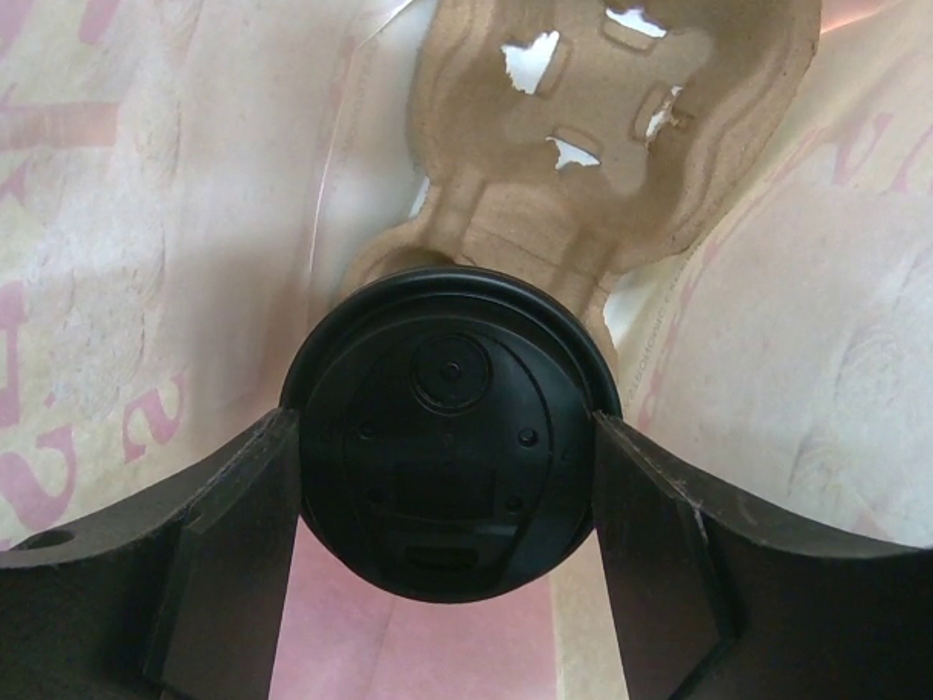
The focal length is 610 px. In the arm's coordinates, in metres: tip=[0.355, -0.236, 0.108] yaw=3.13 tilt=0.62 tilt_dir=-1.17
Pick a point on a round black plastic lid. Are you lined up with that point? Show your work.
Round black plastic lid: at (448, 389)
Where the gripper would land, going straight down: (448, 427)
Gap right in the image ≈ 0.002 m
Gap up in the image ≈ 0.011 m
Image right, in the arm's axes = (cos(yaw), sin(yaw)) = (cos(3.13), sin(3.13)) = (-1.000, 0.012)
Image up, in the arm's axes = (-sin(yaw), cos(yaw)) = (-0.012, -1.000)
Move = gap right * image right + gap up * image up = 0.002 * (-1.000, 0.012) + 0.011 * (-0.012, -1.000) = (-0.002, -0.011) m
Goal = tip + move = (0.355, -0.236) + (-0.002, -0.011) = (0.353, -0.247) m
Length of the move = sqrt((-0.002)^2 + (-0.011)^2) = 0.011 m
Lined up (within 0.02 m)? 0.011 < 0.02, so yes
